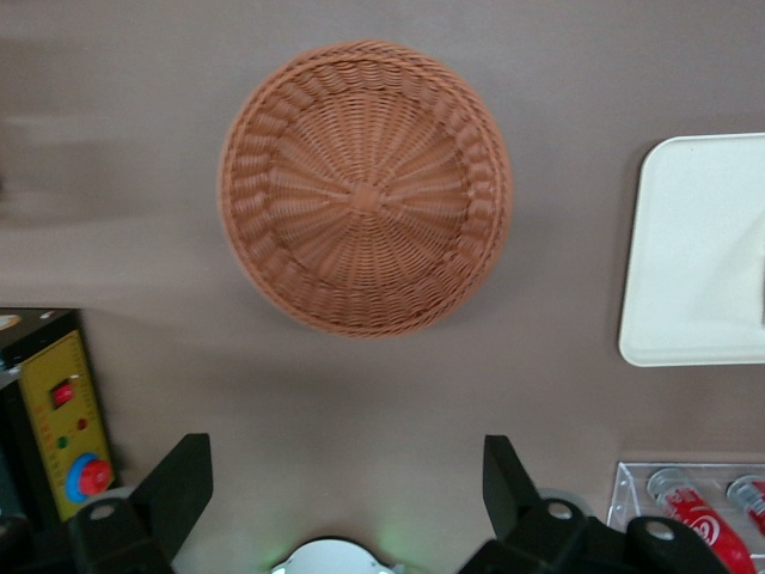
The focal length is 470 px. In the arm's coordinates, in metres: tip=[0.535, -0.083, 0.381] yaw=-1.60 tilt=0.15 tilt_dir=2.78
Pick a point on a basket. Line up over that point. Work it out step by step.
Basket: pixel (367, 185)
Where the gripper would land: (389, 238)
Gap right in the image ≈ -0.023 m
Gap up in the image ≈ 0.057 m
Image right, in the arm's axes = (cos(yaw), sin(yaw)) = (cos(-1.60), sin(-1.60)) = (-0.029, -1.000)
Image up, in the arm's axes = (-sin(yaw), cos(yaw)) = (1.000, -0.029)
Move = gap right * image right + gap up * image up = -0.023 * (-0.029, -1.000) + 0.057 * (1.000, -0.029) = (0.058, 0.021) m
Target = tip + move = (0.535, -0.083) + (0.058, 0.021) = (0.593, -0.062) m
Distance to move = sqrt(0.058^2 + 0.021^2) = 0.062 m
Lined up before moving (within 0.02 m)? 0.062 >= 0.02, so no
